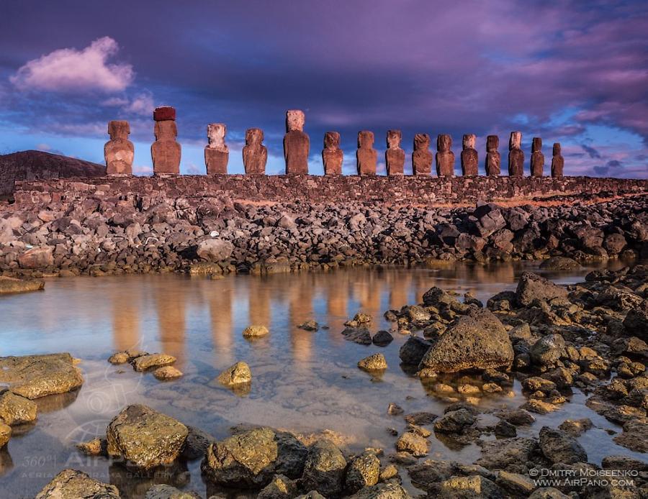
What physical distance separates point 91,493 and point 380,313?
5.27 meters

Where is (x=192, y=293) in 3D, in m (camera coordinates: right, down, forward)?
(-2.31, 0.78, 9.48)

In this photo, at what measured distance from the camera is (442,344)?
4.55 m

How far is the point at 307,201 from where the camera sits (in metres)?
19.9

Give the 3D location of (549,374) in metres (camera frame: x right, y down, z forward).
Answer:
(1.80, 1.00, 4.30)

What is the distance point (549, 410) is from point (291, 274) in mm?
8876

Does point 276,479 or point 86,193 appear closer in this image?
point 276,479

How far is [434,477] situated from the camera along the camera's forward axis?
2.79 meters

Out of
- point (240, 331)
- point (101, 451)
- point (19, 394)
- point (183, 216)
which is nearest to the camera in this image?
point (101, 451)

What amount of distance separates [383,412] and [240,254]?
10311 millimetres

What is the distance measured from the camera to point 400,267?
13352 millimetres

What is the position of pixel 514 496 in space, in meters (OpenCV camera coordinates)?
(0.87, 1.13, 2.47)

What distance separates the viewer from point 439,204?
21109 millimetres

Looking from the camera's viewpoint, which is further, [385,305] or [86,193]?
[86,193]

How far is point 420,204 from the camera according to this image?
68.6 feet

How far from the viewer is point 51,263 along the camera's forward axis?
12953 mm

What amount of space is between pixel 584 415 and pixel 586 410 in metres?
0.08

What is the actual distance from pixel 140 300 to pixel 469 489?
7399 millimetres

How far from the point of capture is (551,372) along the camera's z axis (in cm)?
440

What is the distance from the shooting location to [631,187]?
2388cm

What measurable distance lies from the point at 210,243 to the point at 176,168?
7269 millimetres

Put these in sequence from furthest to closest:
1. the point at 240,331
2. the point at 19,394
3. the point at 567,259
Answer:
the point at 567,259 → the point at 240,331 → the point at 19,394

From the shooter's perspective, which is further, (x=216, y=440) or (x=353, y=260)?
(x=353, y=260)
